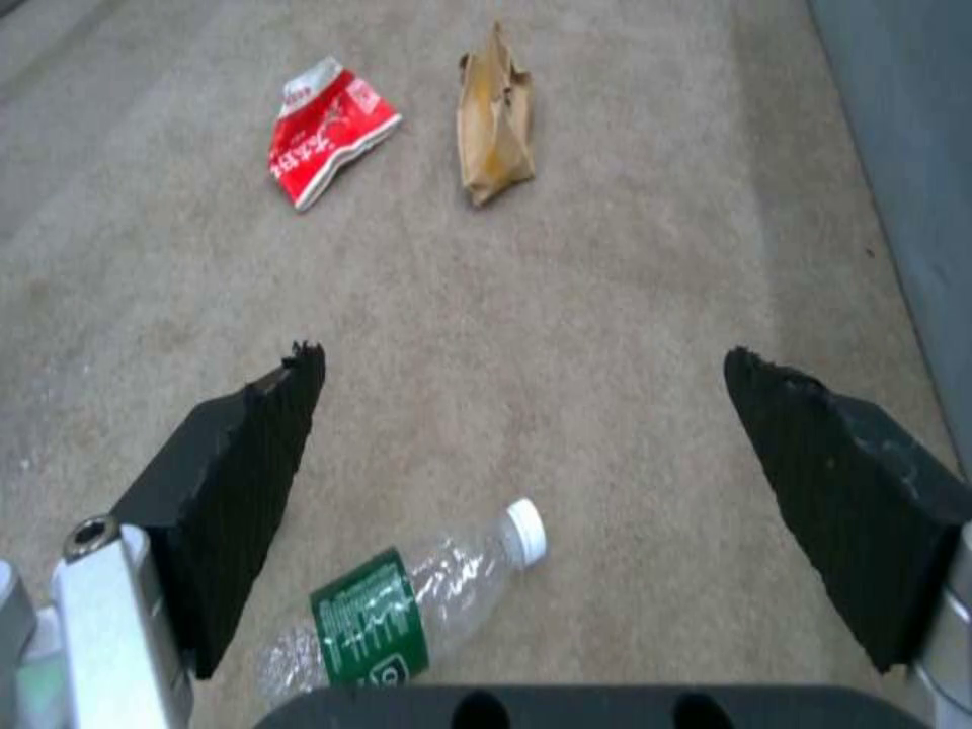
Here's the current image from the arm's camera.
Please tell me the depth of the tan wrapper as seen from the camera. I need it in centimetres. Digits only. 51.4
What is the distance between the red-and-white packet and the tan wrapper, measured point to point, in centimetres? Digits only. 20.4
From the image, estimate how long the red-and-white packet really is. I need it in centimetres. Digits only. 15.0
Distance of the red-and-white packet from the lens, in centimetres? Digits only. 57.7
